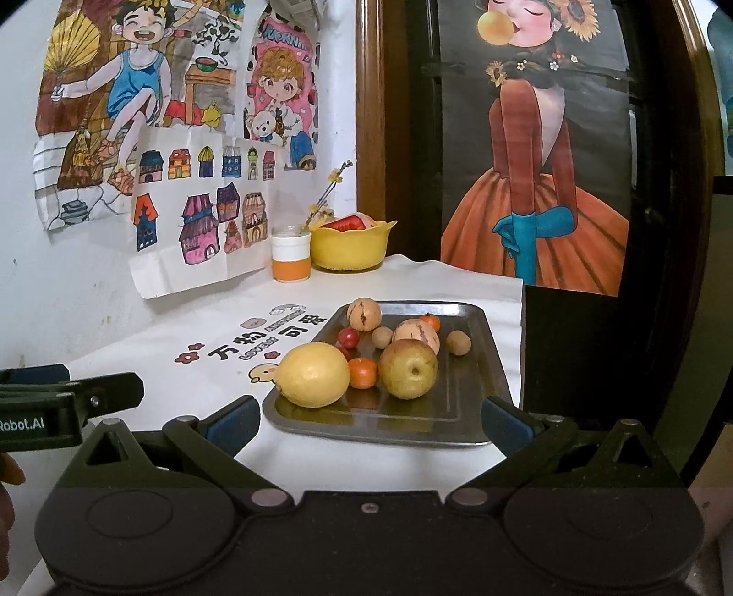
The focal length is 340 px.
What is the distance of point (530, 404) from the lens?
1096 mm

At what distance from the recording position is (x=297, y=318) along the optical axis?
48.7 centimetres

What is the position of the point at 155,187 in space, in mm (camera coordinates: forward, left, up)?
(403, 313, 188)

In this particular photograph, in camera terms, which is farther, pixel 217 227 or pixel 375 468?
pixel 217 227

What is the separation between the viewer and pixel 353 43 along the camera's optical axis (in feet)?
2.290

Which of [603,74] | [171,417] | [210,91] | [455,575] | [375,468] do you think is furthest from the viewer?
[603,74]

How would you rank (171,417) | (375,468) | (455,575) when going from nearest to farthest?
1. (455,575)
2. (375,468)
3. (171,417)

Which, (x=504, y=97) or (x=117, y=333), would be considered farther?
(x=504, y=97)

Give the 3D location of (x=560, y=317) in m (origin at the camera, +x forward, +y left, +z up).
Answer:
(0.962, -0.597, -0.004)

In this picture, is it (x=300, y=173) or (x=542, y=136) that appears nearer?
(x=300, y=173)

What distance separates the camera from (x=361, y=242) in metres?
0.683

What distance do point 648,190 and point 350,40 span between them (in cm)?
95.4

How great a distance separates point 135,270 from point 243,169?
0.273 metres

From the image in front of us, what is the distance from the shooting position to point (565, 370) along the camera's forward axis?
1007mm

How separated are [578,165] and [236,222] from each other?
90.8 cm

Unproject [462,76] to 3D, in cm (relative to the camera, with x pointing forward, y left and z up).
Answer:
(81.0, -27.3, 71.5)

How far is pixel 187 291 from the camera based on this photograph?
497 mm

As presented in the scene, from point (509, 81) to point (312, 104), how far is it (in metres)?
0.577

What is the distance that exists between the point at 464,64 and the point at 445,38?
115 millimetres

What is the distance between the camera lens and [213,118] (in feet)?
1.526

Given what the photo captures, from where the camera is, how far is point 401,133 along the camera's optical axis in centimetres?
85.9

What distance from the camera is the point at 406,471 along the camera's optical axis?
215mm

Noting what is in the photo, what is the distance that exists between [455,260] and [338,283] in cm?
50.3
